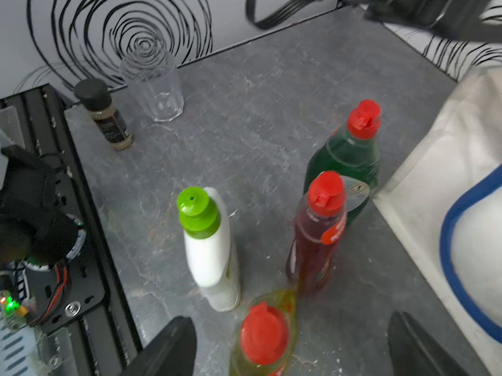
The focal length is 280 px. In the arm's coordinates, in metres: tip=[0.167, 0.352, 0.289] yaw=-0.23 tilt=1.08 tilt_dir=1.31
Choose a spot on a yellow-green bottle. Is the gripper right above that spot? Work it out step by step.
Yellow-green bottle: at (262, 355)
Spot straight below the gripper: (286, 347)
Gap right in the picture ≈ -0.013 m
Gap up in the picture ≈ -0.004 m
Picture right, in the arm's axes = (cos(yaw), sin(yaw)) = (cos(-0.23), sin(-0.23)) = (0.974, -0.228)
Picture up, in the arm's axes = (-sin(yaw), cos(yaw)) = (0.228, 0.974)
Move = gap right × picture right + gap up × picture up = -0.013 × (0.974, -0.228) + (-0.004) × (0.228, 0.974) = (-0.014, -0.001) m
Target = tip + move = (0.167, 0.352) + (-0.014, -0.001) = (0.153, 0.351) m
Distance to move = √((-0.014)² + (-0.001)²) = 0.014 m
Lined up (within 0.02 m)? 0.014 < 0.02, so yes
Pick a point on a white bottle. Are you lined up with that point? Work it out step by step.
White bottle: at (211, 249)
Spot straight below the gripper: (286, 347)
Gap right in the picture ≈ -0.063 m
Gap up in the picture ≈ 0.066 m
Picture right, in the arm's axes = (cos(yaw), sin(yaw)) = (cos(-0.23), sin(-0.23)) = (0.974, -0.228)
Picture up, in the arm's axes = (-sin(yaw), cos(yaw)) = (0.228, 0.974)
Move = gap right × picture right + gap up × picture up = -0.063 × (0.974, -0.228) + 0.066 × (0.228, 0.974) = (-0.046, 0.079) m
Target = tip + move = (0.167, 0.352) + (-0.046, 0.079) = (0.121, 0.431) m
Distance to move = √((-0.046)² + 0.079²) = 0.091 m
Lined up (within 0.02 m)? 0.091 ≥ 0.02, so no
